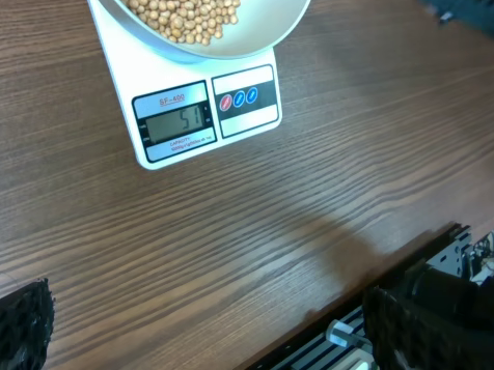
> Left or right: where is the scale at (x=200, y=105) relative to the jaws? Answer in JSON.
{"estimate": "left"}
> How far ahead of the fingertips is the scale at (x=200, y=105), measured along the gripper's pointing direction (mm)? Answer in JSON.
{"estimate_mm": 221}
